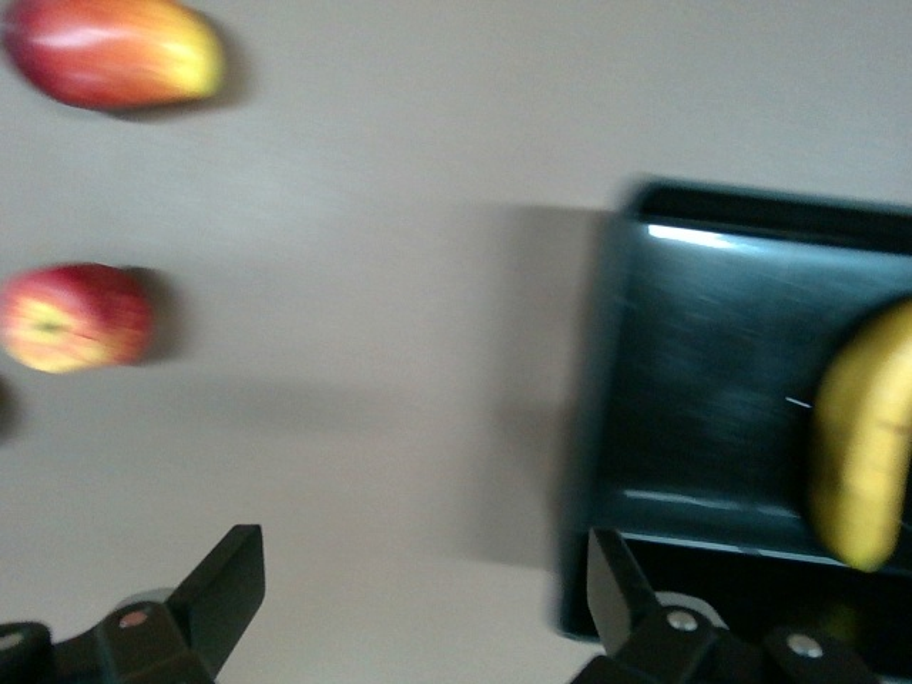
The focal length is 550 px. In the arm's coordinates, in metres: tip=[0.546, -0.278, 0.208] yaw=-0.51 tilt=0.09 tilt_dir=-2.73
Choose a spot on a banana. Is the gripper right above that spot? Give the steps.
Banana: pixel (862, 405)
Where the gripper would land: (463, 388)
Gap right in the picture ≈ 0.240 m
Gap up in the picture ≈ -0.005 m
Picture right, in the arm's axes = (cos(yaw), sin(yaw)) = (cos(-0.51), sin(-0.51)) = (0.873, -0.488)
Picture up, in the arm's axes = (-sin(yaw), cos(yaw)) = (0.488, 0.873)
Move = gap right × picture right + gap up × picture up = 0.240 × (0.873, -0.488) + (-0.005) × (0.488, 0.873) = (0.207, -0.121) m
Goal = tip + move = (0.546, -0.278) + (0.207, -0.121) = (0.753, -0.399) m
Distance to move = √(0.207² + (-0.121)²) = 0.240 m
Lined up (within 0.02 m)? 0.240 ≥ 0.02, so no
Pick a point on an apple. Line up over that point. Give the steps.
Apple: pixel (71, 317)
Where the gripper would land: (463, 388)
Gap right in the picture ≈ -0.221 m
Gap up in the picture ≈ 0.060 m
Picture right, in the arm's axes = (cos(yaw), sin(yaw)) = (cos(-0.51), sin(-0.51)) = (0.873, -0.488)
Picture up, in the arm's axes = (-sin(yaw), cos(yaw)) = (0.488, 0.873)
Move = gap right × picture right + gap up × picture up = -0.221 × (0.873, -0.488) + 0.060 × (0.488, 0.873) = (-0.164, 0.160) m
Goal = tip + move = (0.546, -0.278) + (-0.164, 0.160) = (0.382, -0.118) m
Distance to move = √((-0.164)² + 0.160²) = 0.229 m
Lined up already (within 0.02 m)? 0.229 ≥ 0.02, so no
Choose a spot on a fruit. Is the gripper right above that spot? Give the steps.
Fruit: pixel (96, 53)
Where the gripper would land: (463, 388)
Gap right in the picture ≈ -0.191 m
Gap up in the picture ≈ 0.202 m
Picture right, in the arm's axes = (cos(yaw), sin(yaw)) = (cos(-0.51), sin(-0.51)) = (0.873, -0.488)
Picture up, in the arm's axes = (-sin(yaw), cos(yaw)) = (0.488, 0.873)
Move = gap right × picture right + gap up × picture up = -0.191 × (0.873, -0.488) + 0.202 × (0.488, 0.873) = (-0.068, 0.270) m
Goal = tip + move = (0.546, -0.278) + (-0.068, 0.270) = (0.478, -0.008) m
Distance to move = √((-0.068)² + 0.270²) = 0.278 m
Lined up (within 0.02 m)? 0.278 ≥ 0.02, so no
